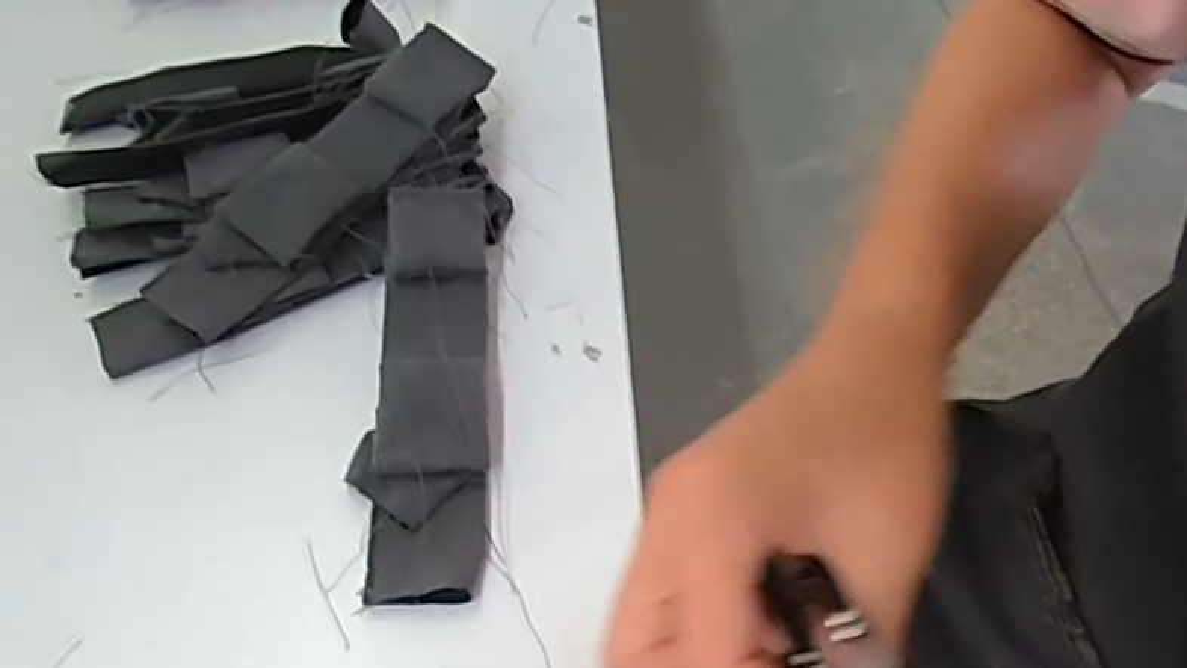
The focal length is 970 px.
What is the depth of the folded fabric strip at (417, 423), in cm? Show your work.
Endpoints: (417, 188), (417, 603)
Physical span ≈ 17.5 cm
Span in pixels = 603 - 188 = 415 px
Distance = focal length × physical span / span in pixels = 970 × 17.5 / 415 = 40.9 cm
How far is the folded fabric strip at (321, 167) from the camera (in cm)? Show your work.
Endpoints: (174, 321), (455, 40)
Physical span ≈ 18.7 cm
Span in pixels = √((455 - 174)² + (321 - 40)²) = 397 px
Distance = focal length × physical span / span in pixels = 970 × 18.7 / 397 = 45.7 cm
